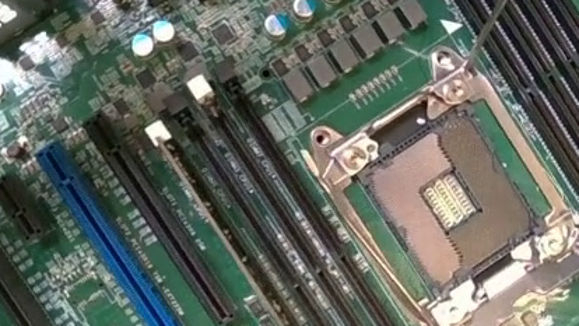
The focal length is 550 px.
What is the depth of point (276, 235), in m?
0.211
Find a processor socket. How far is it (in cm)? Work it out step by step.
Location: (445, 203)
Opposite edges: (368, 257), (535, 149)
Span in the image = sqrt((535 - 368)^2 + (257 - 149)^2) = 199 px
Real span: about 7.8 cm
Distance = focal length * real span / span in the image = 550 * 7.8 / 199 = 21.6 cm
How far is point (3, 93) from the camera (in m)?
0.206
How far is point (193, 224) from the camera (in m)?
0.211
